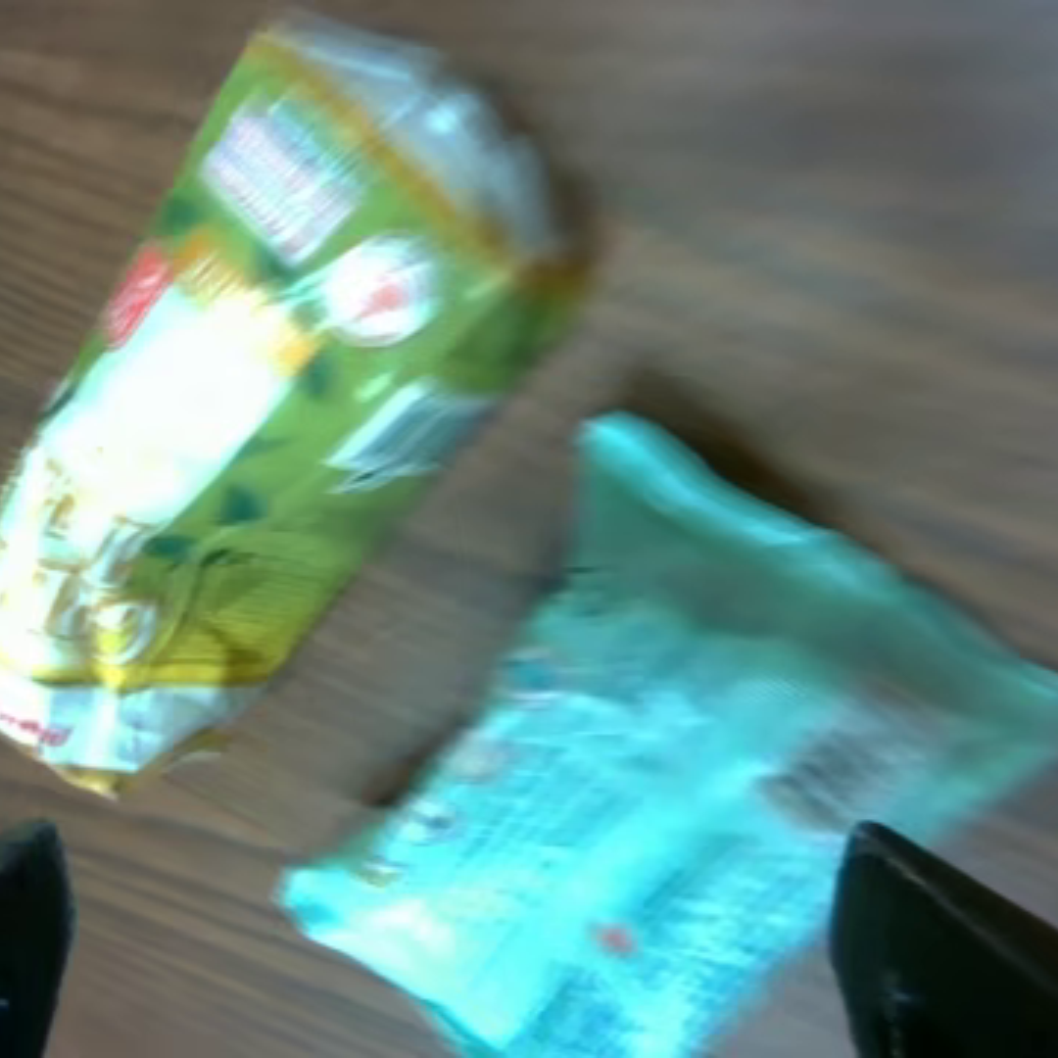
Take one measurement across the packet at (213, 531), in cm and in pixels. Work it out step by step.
Real size ~ 13.6 cm
Opposite edges: (77, 783), (458, 83)
Size in pixels = sqrt((458 - 77)**2 + (783 - 83)**2) = 797 px
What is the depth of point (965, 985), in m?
0.071
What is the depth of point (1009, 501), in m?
0.148
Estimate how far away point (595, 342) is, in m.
0.167
